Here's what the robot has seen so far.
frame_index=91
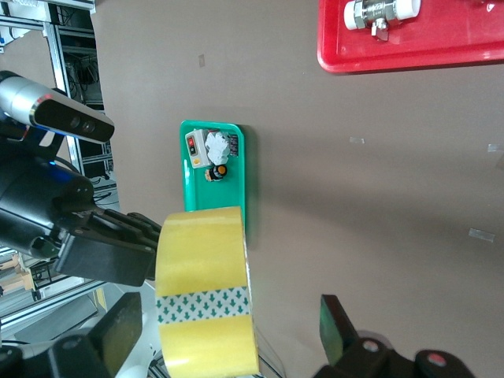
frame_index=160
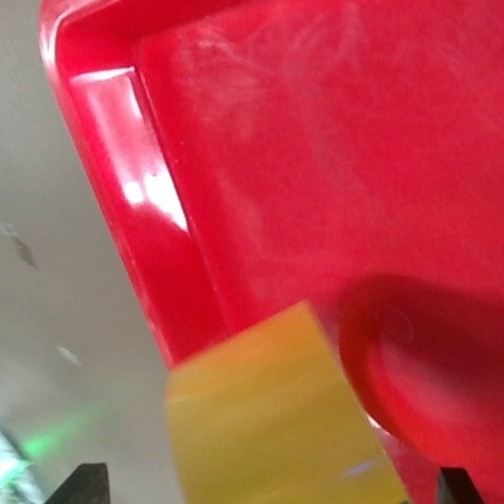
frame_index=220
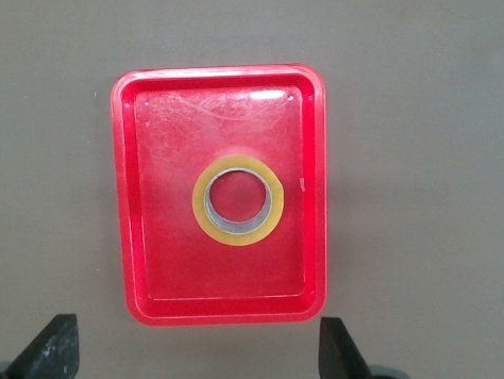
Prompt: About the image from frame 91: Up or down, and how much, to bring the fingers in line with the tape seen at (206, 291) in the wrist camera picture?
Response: 0.005 meters up

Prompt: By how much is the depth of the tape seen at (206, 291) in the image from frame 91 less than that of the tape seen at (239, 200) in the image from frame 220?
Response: 0.389 meters

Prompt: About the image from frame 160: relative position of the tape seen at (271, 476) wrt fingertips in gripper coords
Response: 0.002 meters to the left / 0.006 meters up / 0.009 meters back

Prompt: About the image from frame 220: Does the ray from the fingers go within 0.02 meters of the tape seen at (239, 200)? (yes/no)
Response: no

